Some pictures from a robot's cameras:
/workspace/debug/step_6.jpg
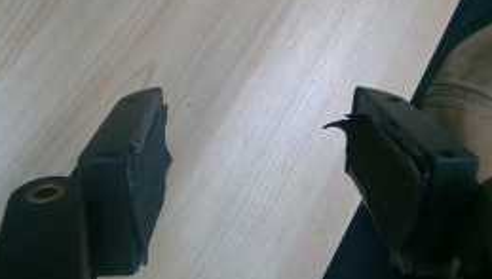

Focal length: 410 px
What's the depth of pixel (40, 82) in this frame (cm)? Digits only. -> 17.4
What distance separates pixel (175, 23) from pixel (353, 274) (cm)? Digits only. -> 19.9
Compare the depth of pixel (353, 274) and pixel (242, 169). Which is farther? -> pixel (353, 274)
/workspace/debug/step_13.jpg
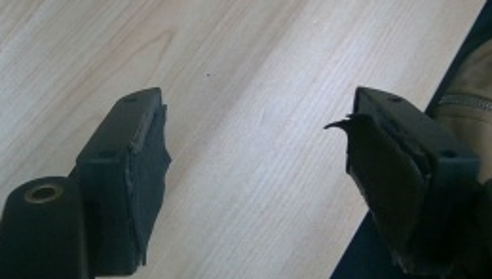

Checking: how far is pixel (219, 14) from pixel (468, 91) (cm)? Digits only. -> 18.7
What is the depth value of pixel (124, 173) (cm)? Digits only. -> 7.8
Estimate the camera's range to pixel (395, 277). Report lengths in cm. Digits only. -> 27.6
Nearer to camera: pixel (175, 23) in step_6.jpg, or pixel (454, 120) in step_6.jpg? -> pixel (175, 23) in step_6.jpg
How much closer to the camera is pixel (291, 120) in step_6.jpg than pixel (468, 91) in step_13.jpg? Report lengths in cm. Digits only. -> 7.5
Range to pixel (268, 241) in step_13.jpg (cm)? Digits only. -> 18.6
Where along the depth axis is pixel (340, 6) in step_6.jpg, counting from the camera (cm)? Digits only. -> 21.8
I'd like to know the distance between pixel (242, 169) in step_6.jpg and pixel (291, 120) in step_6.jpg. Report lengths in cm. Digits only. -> 3.5
